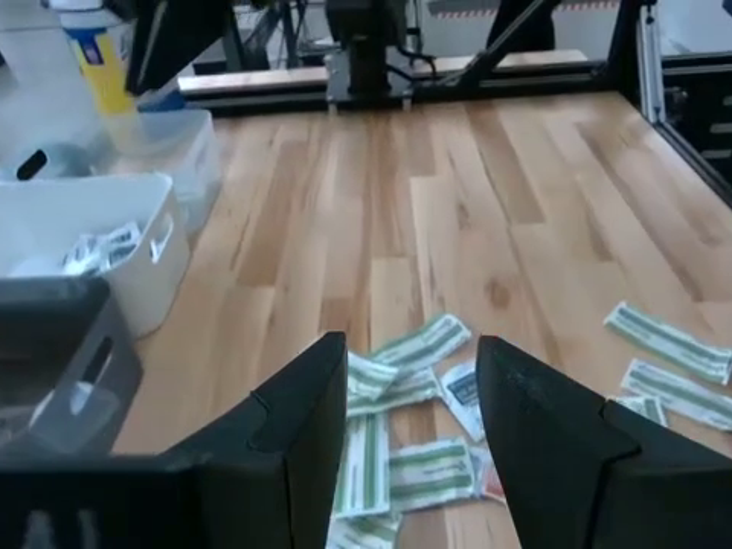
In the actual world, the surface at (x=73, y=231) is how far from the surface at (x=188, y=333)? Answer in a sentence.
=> The 3D distance between the surface at (x=73, y=231) and the surface at (x=188, y=333) comes to 7.3 in.
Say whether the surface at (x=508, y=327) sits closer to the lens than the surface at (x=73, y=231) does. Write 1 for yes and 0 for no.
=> 1
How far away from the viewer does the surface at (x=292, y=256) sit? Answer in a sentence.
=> The scene depth at the surface at (x=292, y=256) is 18.9 in.
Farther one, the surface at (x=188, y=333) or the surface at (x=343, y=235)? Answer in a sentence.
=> Ranking the surface at (x=188, y=333) and the surface at (x=343, y=235) by depth, the farther comes out as the surface at (x=343, y=235).
